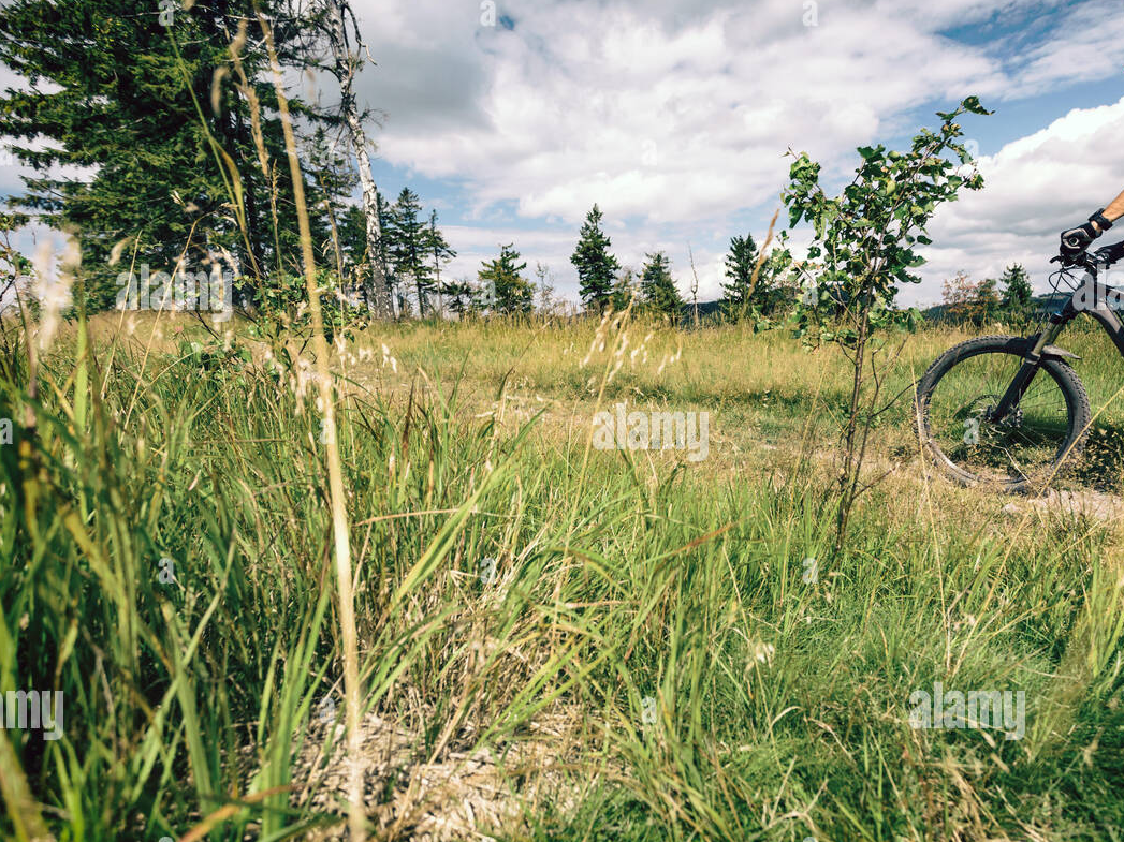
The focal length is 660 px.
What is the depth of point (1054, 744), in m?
1.07
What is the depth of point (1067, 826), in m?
0.98
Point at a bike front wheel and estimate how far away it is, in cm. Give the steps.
Location: (1011, 434)
Opposite edges: (917, 395), (1084, 437)
Apparent span = √((1084 − 917)² + (437 − 395)²) = 172 px
Actual span ≈ 70.5 cm
Depth = focal length × actual span ÷ apparent span = 660 × 70.5 ÷ 172 = 270.5 cm
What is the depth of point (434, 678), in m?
1.09
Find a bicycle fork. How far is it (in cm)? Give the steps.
Location: (1027, 369)
Opposite edges: (995, 421), (1060, 316)
Apparent span = √((1060 − 995)² + (421 − 316)²) = 123 px
Actual span ≈ 47.0 cm
Depth = focal length × actual span ÷ apparent span = 660 × 47.0 ÷ 123 = 252.2 cm
